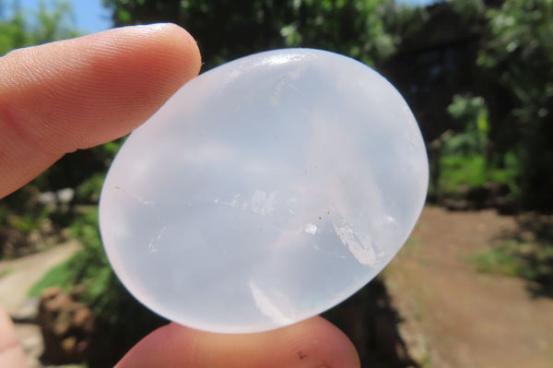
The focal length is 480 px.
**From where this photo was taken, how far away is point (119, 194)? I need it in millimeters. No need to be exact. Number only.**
72

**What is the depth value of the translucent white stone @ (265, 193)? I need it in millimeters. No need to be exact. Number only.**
70

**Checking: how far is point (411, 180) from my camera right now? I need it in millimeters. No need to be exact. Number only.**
72

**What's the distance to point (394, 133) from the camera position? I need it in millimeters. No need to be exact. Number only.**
71

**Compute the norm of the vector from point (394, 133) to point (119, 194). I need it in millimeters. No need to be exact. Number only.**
42

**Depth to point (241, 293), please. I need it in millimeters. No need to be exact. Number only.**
69

